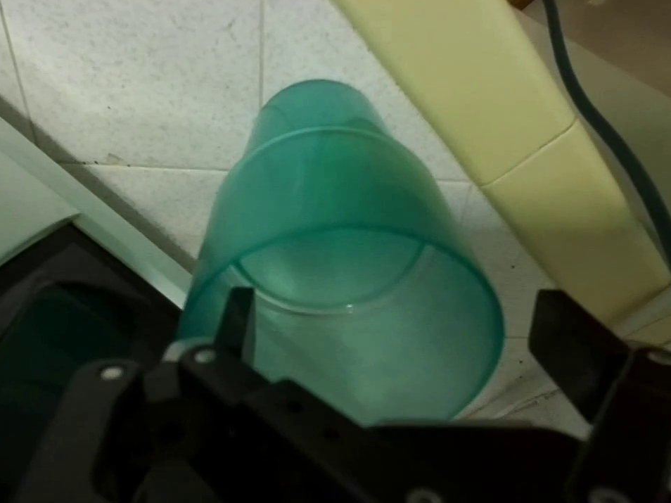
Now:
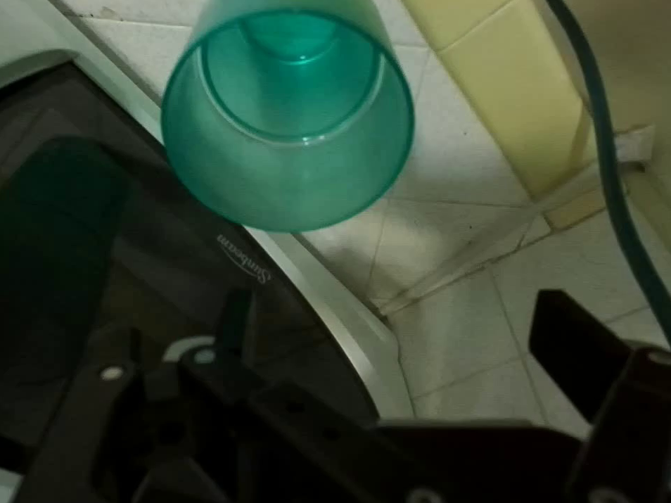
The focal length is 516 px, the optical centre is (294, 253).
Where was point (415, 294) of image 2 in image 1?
hidden
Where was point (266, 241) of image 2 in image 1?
hidden
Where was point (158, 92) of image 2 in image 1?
[168, 238]
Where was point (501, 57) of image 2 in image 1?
[553, 191]
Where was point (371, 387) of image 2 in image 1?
out of view
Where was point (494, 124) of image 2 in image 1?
[546, 256]
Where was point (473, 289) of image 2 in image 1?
hidden
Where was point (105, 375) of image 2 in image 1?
on the gripper
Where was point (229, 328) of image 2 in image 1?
on the gripper
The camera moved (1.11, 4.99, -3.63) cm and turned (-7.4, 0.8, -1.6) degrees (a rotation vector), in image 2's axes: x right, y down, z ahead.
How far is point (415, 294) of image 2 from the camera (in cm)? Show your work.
Match in image 1: hidden, so can't triangulate
Estimated depth ≈ 43.6 cm
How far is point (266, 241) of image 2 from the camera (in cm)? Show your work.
Match in image 1: hidden, so can't triangulate
Estimated depth ≈ 33.3 cm
